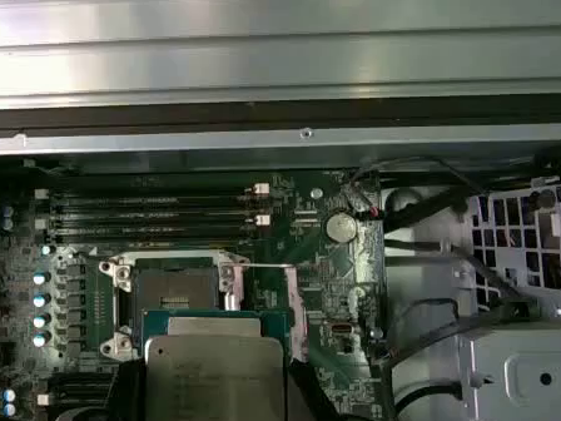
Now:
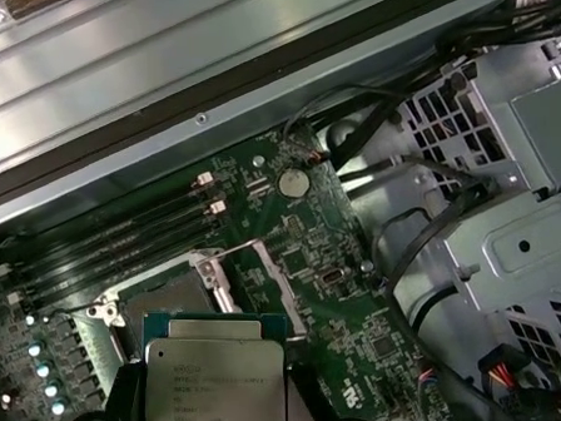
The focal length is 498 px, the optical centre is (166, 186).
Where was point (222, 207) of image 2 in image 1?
[266, 222]
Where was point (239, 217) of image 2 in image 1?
[277, 238]
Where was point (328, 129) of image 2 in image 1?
[393, 191]
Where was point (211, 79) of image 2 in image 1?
[330, 101]
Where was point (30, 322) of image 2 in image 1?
[45, 252]
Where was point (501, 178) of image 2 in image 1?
[548, 306]
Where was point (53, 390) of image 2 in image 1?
[40, 322]
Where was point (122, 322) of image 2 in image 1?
[128, 288]
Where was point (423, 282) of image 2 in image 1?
[422, 371]
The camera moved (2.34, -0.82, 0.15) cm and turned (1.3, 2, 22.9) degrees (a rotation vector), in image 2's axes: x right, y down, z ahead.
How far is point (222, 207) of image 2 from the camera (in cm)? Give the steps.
Match in image 1: (266, 222)
Lens distortion: small
Without the rotation = (266, 222) rotated by (-1.3, -2, -22.9) degrees = (257, 195)
Disparity in x = 257 - 222 = 35 px
Pixels from centre = 257 - 166 = 91 px
Depth = (focal length × move right - pixels from centre × move ahead) / disparity = (498 × 2.34 - 91 × 0.15) / 35 = (1165.32 - 13.65) / 35 = 1151.67 / 35 = 32.9 cm
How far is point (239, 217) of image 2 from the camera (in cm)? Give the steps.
Match in image 1: (277, 238)
Lens distortion: small
Without the rotation = (277, 238) rotated by (-1.3, -2, -22.9) degrees = (273, 205)
Disparity in x = 273 - 239 = 34 px
Pixels from centre = 273 - 166 = 107 px
Depth = (focal length × move right - pixels from centre × move ahead) / disparity = (498 × 2.34 - 107 × 0.15) / 34 = (1165.32 - 16.05) / 34 = 1149.27 / 34 = 33.8 cm
